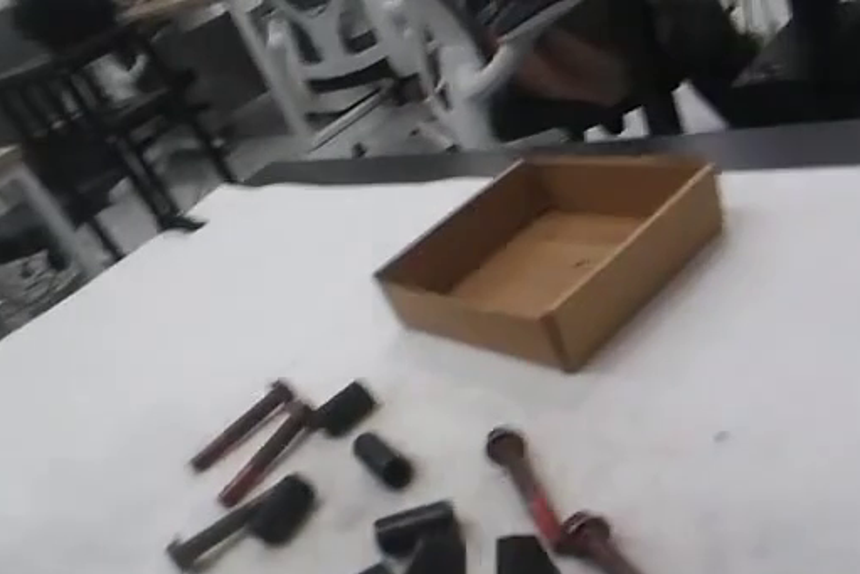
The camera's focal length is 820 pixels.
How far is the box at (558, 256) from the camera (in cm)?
47.3
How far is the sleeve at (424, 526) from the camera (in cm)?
35.0
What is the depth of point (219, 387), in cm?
53.7
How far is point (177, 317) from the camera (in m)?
0.66
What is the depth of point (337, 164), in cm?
83.7
